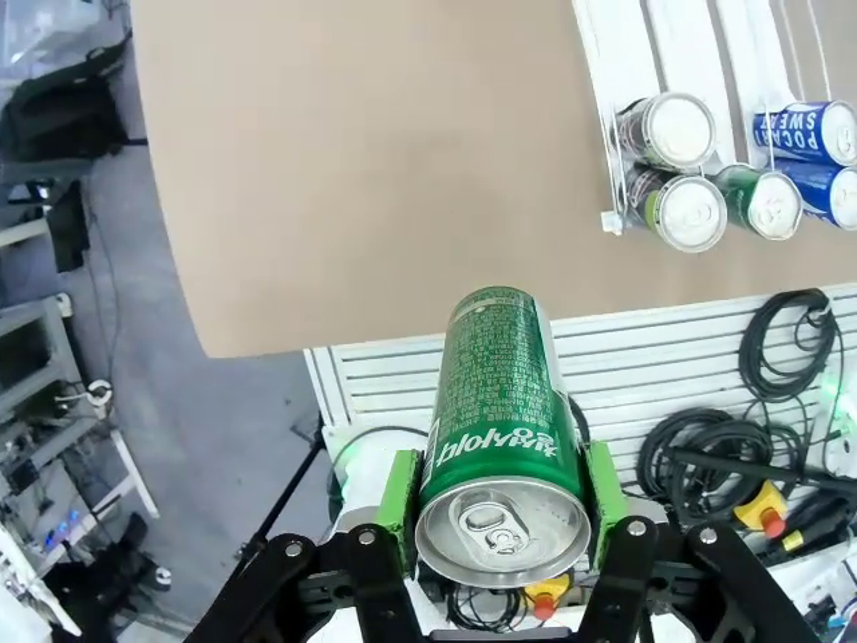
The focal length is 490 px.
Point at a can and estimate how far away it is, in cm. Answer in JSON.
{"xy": [504, 521], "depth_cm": 11.7}
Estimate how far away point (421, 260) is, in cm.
49.8
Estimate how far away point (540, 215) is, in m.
0.461
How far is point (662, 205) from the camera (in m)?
0.303
